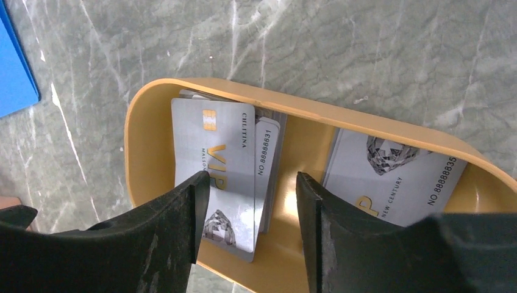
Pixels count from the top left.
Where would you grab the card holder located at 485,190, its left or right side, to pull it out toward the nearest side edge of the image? Right.
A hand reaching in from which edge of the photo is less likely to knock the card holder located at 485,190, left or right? Left.
